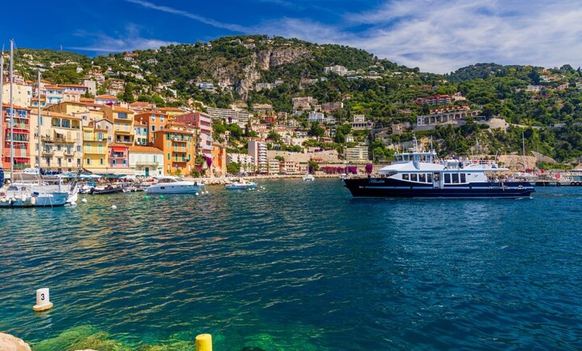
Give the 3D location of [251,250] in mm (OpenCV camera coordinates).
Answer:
(-1574, 2976, 14617)

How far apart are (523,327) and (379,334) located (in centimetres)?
303

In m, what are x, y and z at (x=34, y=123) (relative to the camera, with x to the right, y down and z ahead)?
(-34.80, -7.03, 50.16)

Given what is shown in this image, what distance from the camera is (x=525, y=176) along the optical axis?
232ft

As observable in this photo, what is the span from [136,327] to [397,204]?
26674mm

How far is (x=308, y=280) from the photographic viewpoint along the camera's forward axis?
10766mm

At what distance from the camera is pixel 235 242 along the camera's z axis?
638 inches

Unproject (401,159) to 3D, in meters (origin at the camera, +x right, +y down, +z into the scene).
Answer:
(11.53, -1.64, 38.50)

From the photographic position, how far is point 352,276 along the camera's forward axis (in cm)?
1110

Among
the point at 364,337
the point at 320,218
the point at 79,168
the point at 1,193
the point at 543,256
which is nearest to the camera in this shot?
the point at 364,337

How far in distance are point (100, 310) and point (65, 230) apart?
13246 millimetres

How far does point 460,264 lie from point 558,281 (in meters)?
2.71

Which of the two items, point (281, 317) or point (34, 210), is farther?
point (34, 210)

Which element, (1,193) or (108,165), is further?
(108,165)

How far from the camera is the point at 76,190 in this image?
32969 mm

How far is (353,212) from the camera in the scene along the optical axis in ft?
86.7

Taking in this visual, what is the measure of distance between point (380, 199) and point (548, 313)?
26.9 m

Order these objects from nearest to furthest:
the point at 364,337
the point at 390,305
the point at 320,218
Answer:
the point at 364,337, the point at 390,305, the point at 320,218

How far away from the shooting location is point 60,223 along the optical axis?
2175 cm

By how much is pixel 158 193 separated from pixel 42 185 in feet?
40.3

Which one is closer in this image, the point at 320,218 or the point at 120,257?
the point at 120,257

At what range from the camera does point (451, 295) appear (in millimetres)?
9453

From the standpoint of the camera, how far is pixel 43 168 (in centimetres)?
4744
